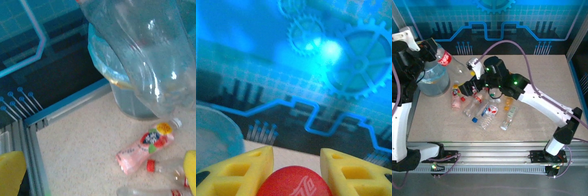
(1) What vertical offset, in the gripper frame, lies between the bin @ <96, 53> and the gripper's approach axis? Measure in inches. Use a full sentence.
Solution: In the wrist view, the vertical jog that puts the tool tip in line with the bin @ <96, 53> is 0.3 inches up.
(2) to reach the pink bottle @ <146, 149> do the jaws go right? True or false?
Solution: true
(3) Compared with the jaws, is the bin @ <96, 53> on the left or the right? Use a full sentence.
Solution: To reach the bin @ <96, 53>, the hand has to go left.
